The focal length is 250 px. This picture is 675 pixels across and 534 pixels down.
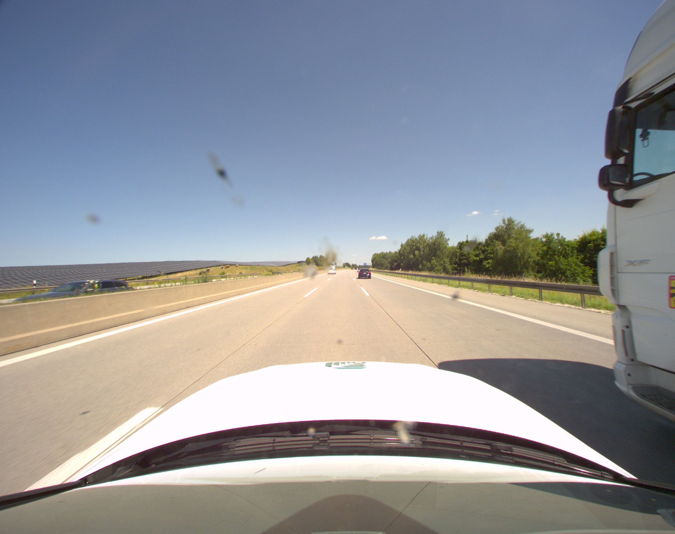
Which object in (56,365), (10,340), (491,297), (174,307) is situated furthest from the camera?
(491,297)

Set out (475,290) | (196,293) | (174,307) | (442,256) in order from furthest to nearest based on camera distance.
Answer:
(442,256)
(475,290)
(196,293)
(174,307)

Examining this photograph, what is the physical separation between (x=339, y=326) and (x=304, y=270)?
123 feet

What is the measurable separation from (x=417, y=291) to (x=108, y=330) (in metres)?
13.8

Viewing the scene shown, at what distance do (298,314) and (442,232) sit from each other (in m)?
65.1

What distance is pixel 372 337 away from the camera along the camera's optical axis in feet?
18.2

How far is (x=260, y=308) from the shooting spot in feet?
31.9

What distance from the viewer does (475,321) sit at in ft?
22.5

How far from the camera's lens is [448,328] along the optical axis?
6149 millimetres

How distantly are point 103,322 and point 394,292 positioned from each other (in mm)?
12572

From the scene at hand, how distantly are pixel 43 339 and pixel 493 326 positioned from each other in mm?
10138

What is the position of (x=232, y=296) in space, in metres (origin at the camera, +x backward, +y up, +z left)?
(-14.07, -1.70, 6.11)

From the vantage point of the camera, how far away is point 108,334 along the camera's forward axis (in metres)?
6.09

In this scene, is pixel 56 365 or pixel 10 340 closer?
pixel 56 365

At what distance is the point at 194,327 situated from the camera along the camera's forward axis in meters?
6.65

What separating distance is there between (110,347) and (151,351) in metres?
1.09

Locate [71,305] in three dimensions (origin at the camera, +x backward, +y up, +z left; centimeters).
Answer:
(-599, -95, 643)

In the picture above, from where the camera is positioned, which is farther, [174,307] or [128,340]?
[174,307]

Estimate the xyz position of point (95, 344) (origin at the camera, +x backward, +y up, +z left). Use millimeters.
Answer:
(-5295, -1622, 5162)

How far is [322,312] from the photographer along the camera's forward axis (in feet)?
27.9

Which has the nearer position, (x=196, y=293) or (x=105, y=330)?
(x=105, y=330)

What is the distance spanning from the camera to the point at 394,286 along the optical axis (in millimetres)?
19961

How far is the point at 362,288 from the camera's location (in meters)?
18.2
